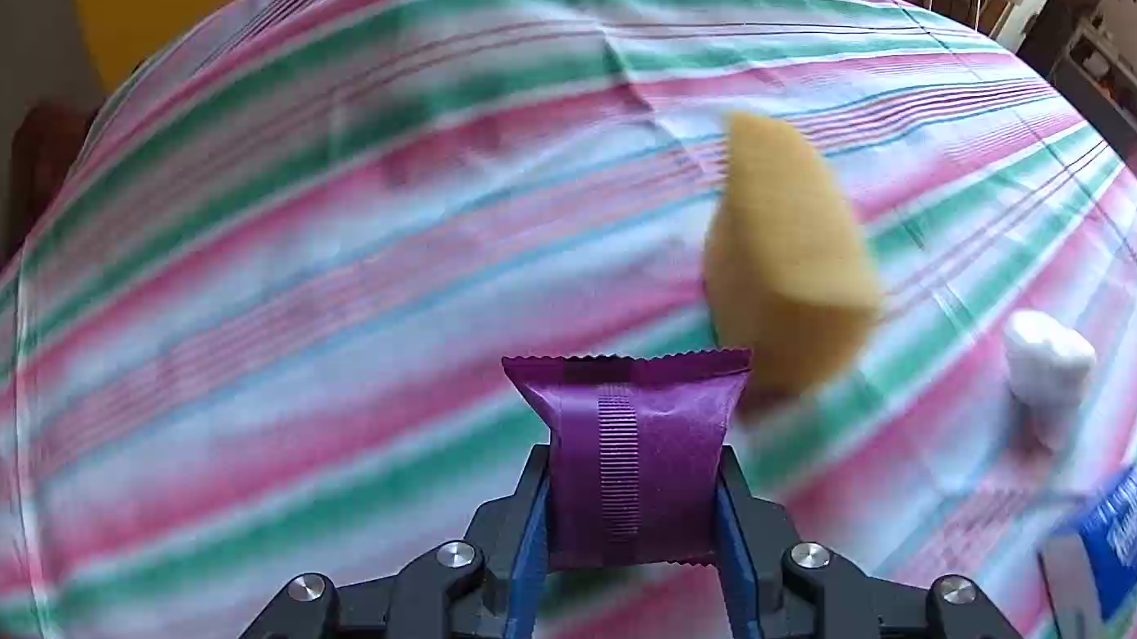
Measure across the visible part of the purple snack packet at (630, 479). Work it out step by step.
Physical span ≈ 4.4 cm
Endpoints: (626, 356), (633, 564)
Span in the image = √((633 − 626)² + (564 − 356)²) = 208 px
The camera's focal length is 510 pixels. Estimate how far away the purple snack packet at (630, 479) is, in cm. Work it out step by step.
Depth = focal length × physical span ÷ span in the image = 510 × 4.4 ÷ 208 = 10.8 cm
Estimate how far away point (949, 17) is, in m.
1.28
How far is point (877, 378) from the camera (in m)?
0.17
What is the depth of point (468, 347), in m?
0.16
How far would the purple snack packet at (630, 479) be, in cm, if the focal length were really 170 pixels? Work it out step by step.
Depth = focal length × physical span ÷ span in the image = 170 × 4.4 ÷ 208 = 3.6 cm
